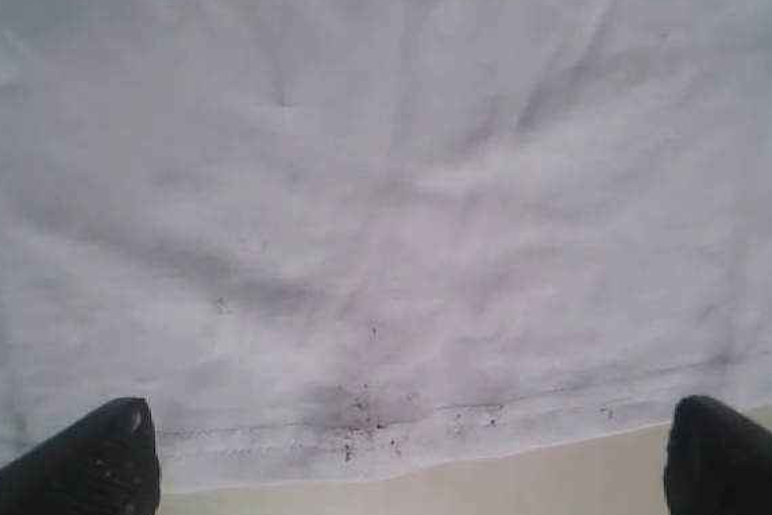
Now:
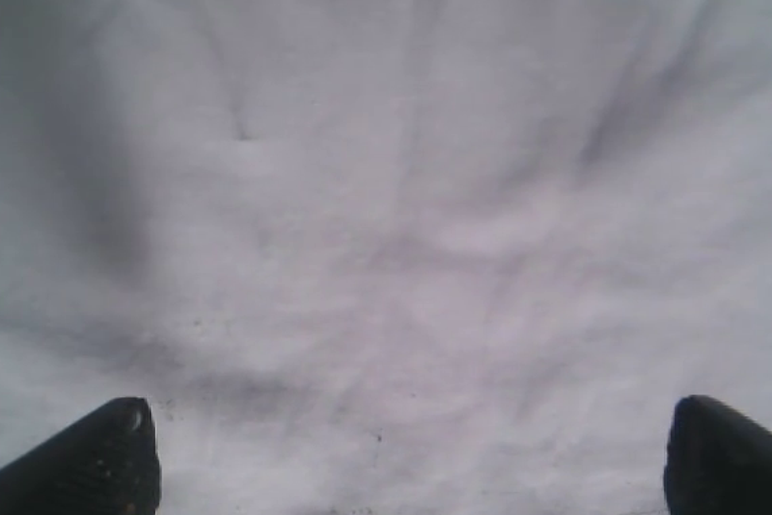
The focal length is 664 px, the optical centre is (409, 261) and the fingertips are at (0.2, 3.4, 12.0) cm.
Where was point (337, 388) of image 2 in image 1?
[344, 292]
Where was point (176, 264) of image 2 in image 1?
[228, 197]
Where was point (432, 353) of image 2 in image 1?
[413, 266]
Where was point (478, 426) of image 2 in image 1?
[445, 322]
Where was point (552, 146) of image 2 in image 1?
[498, 116]
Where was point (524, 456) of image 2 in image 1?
[478, 345]
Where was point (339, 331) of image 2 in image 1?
[346, 249]
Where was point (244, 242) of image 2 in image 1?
[279, 181]
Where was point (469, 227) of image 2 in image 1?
[440, 173]
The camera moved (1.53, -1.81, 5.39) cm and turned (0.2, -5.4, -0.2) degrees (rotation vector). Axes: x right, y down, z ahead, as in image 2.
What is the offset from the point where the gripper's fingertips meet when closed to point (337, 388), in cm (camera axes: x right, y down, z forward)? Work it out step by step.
In image 1: (344, 292)
Lens distortion: small
Without the rotation = (344, 292) rotated by (-0.2, 5.4, 0.2) degrees = (407, 294)
Shift in y = 294 - 388 = -94 px
Pixels from centre = 294 - 261 = 33 px
Depth = (focal length * move down - pixels from centre * move ahead) / shift = (664 * (-1.81) - 33 * 5.39) / (-94) = (-1201.84 - 177.87) / (-94) = -1379.71 / (-94) = 14.7 cm
Right of the camera = (x - centre x) * depth / focal length = (337 - 409) * 14.7 / 664 = -1.6 cm
Down from the camera = (y - centre y) * depth / focal length = (388 - 261) * 14.7 / 664 = 2.8 cm
From the fingertips = (right, down, depth) - fingertips = (-1.6, 2.8, 14.7) - (0.2, 3.4, 12.0) = (-1.8, -0.6, 2.7) cm
If I closed now, would that point be between the fingertips? no
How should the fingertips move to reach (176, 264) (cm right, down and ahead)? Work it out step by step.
In image 1: (228, 197)
Lens distortion: small
Without the rotation = (228, 197) rotated by (-0.2, 5.4, 0.2) degrees = (294, 200)
Shift in x = 294 - 176 = 118 px
Pixels from centre = 294 - 409 = -115 px
Depth = (focal length * move right - pixels from centre * move ahead) / shift = (664 * 1.53 - (-115) * 5.39) / 118 = (1015.92 - (-619.85)) / 118 = 1635.77 / 118 = 13.9 cm
Right of the camera = (x - centre x) * depth / focal length = (176 - 409) * 13.9 / 664 = -4.9 cm
Down from the camera = (y - centre y) * depth / focal length = (264 - 261) * 13.9 / 664 = 0.1 cm
From the fingertips = (right, down, depth) - fingertips = (-4.9, 0.1, 13.9) - (0.2, 3.4, 12.0) = (-5.1, -3.3, 1.9) cm
If I closed now, would that point be between the fingertips? no
